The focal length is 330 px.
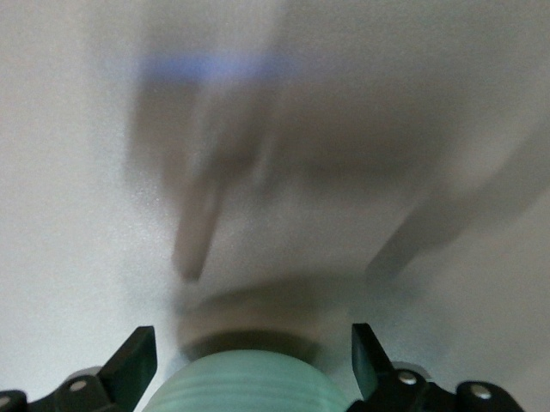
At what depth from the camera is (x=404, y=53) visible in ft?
0.326

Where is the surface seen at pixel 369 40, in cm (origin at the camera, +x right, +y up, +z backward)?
(2.7, 4.9, -9.8)

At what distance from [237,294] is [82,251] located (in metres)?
0.077

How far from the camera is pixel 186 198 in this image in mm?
135

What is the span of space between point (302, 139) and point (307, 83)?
1.9 cm

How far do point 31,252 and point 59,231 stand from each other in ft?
0.080

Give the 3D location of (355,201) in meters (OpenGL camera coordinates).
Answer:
(0.031, 0.002, -0.132)

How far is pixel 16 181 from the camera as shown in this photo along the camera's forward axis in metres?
0.133

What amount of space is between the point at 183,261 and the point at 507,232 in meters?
0.143

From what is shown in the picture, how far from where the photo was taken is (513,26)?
9.4 centimetres

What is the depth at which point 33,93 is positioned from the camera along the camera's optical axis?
111 mm

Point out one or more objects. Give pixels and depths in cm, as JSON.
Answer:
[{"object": "green bowl", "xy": [244, 386], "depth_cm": 15.5}]

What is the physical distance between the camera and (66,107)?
114 mm

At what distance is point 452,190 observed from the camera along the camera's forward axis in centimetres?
12.7

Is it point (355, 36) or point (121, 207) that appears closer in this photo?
point (355, 36)

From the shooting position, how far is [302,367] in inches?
6.99

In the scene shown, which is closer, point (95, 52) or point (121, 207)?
point (95, 52)

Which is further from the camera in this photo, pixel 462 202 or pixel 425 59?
pixel 462 202
